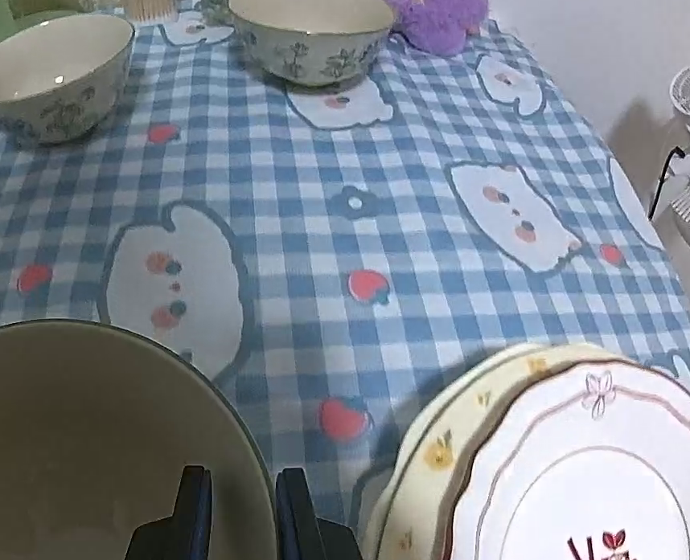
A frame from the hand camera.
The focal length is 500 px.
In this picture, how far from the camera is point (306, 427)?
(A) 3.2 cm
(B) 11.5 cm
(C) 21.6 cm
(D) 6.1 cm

(C)

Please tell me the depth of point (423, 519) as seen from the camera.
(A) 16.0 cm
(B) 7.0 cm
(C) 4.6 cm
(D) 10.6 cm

(A)

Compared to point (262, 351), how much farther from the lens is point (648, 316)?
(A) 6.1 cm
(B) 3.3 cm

(A)

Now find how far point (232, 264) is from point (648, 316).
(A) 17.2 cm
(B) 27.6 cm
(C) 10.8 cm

(B)

